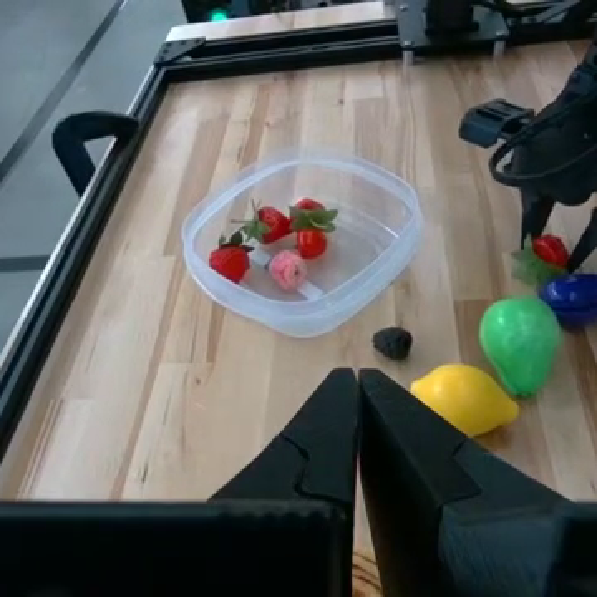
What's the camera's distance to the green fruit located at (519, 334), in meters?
I'd say 0.329 m.
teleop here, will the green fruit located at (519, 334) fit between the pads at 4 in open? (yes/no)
Yes
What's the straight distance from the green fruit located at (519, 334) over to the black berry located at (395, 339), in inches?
Looks like 3.4 in.
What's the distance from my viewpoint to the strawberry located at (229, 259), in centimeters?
Looks like 45.6 cm.
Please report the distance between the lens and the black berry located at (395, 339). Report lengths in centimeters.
Somewhere near 38.1 cm.
